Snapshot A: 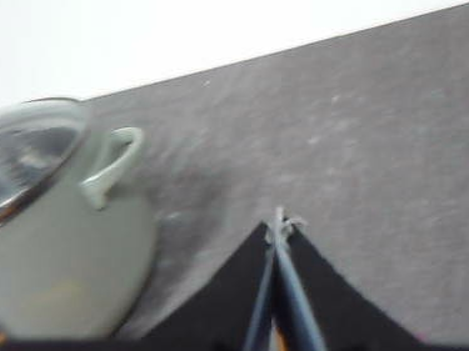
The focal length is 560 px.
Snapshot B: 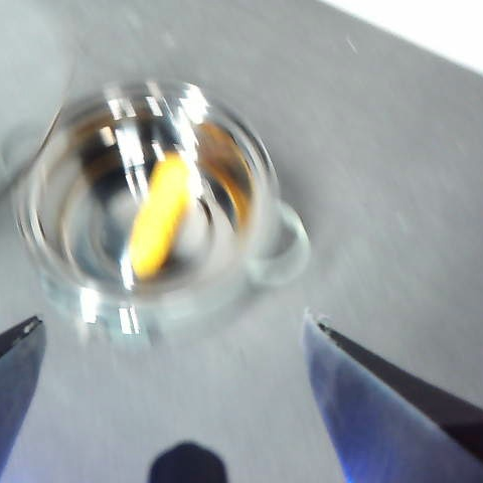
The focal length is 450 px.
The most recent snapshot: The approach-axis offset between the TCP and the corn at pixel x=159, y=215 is 32.5 cm.
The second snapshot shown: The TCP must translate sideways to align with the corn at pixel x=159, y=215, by 2.3 cm left.
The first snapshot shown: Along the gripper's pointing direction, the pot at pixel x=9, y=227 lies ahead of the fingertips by 19.0 cm.
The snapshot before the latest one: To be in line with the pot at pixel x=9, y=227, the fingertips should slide 16.3 cm left.
